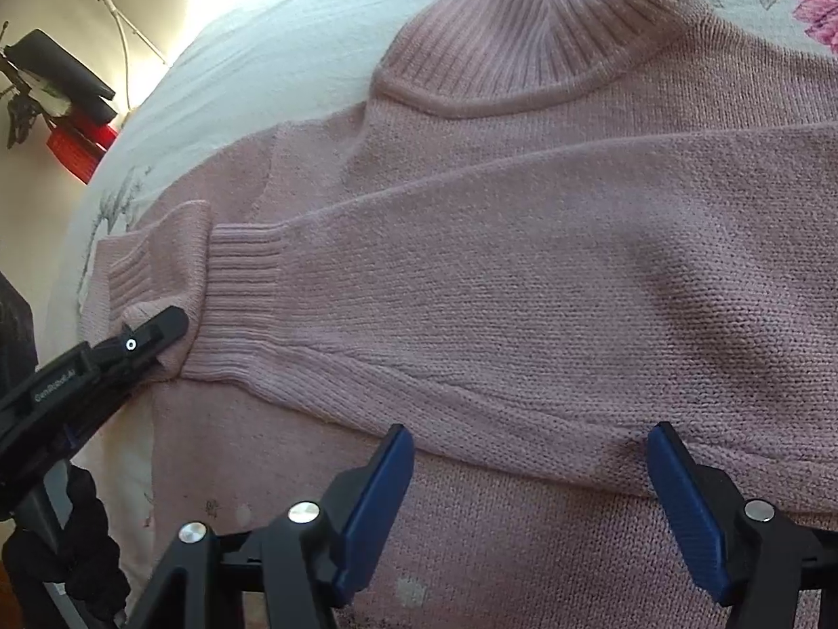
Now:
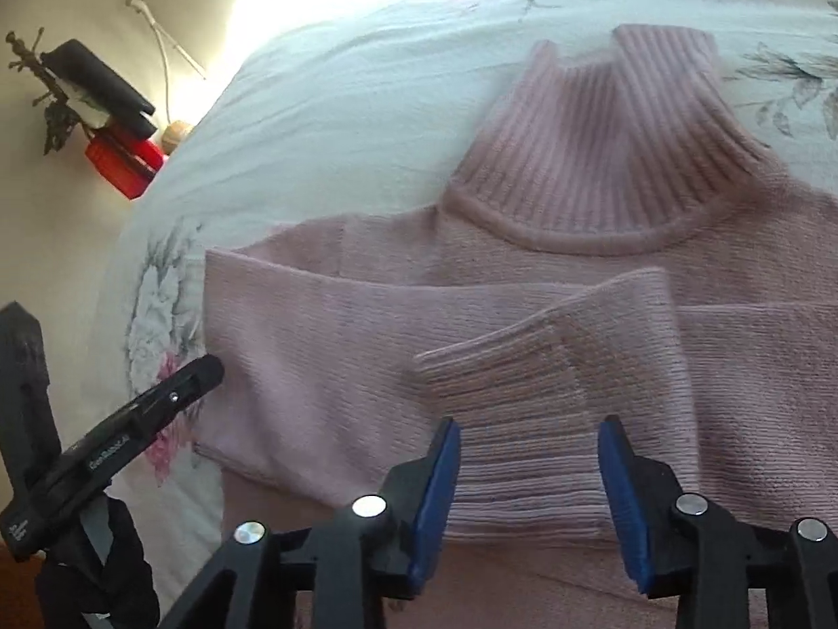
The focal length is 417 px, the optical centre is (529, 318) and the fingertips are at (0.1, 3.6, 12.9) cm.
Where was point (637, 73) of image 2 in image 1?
out of view
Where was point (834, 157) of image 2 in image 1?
[768, 22]
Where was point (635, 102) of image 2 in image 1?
out of view
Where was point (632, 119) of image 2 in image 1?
out of view
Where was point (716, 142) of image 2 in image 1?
out of view
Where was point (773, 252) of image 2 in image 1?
[705, 87]
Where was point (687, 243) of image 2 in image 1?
[610, 85]
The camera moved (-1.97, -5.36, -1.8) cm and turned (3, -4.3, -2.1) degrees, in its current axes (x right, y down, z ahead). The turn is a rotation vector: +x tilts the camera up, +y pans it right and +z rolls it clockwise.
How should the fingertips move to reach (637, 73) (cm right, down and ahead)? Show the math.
In image 1: out of view, so can't triangulate
Estimated depth ≈ 19.0 cm
Right of the camera ≈ 5.8 cm
Down from the camera ≈ -13.1 cm
From the fingertips = (right, down, depth) − fingertips = (5.8, -13.1, 19.0) − (0.1, 3.6, 12.9) = (5.7, -16.7, 6.1) cm
Between the fingers? no
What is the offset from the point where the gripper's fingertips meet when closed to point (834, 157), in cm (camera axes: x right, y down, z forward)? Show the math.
In image 1: (768, 22)
Lens distortion: too large to triangulate
Estimated depth ≈ 15.7 cm
Right of the camera ≈ 15.4 cm
Down from the camera ≈ -8.1 cm
From the fingertips = (right, down, depth) − fingertips = (15.4, -8.1, 15.7) − (0.1, 3.6, 12.9) = (15.3, -11.7, 2.8) cm
Between the fingers? no
